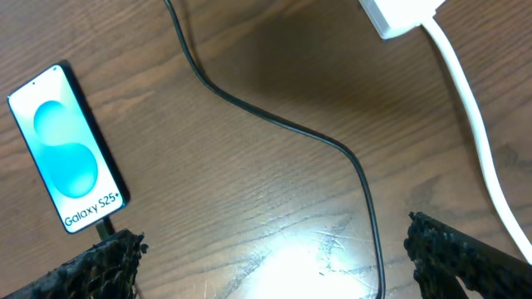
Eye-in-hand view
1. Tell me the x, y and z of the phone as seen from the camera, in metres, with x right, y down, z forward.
-0.203, -0.026, 0.261
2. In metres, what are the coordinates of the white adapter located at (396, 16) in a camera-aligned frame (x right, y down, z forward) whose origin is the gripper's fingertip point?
0.099, -0.134, 0.105
